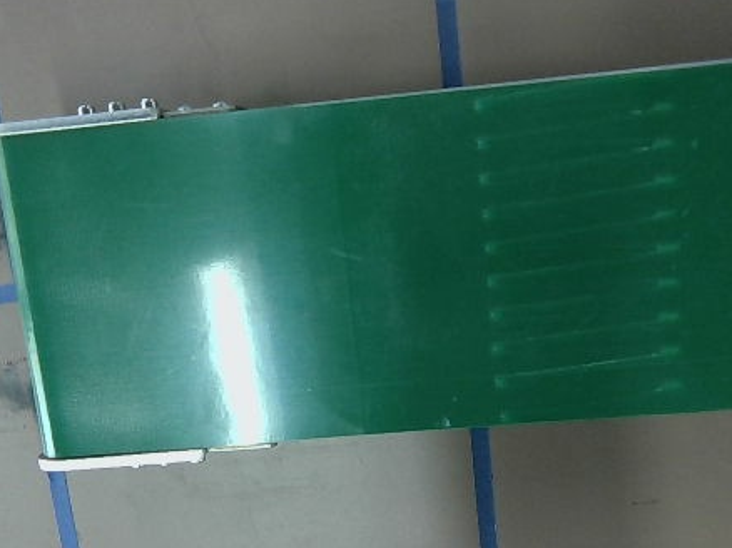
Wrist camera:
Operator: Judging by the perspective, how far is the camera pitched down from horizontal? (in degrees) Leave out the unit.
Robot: 83
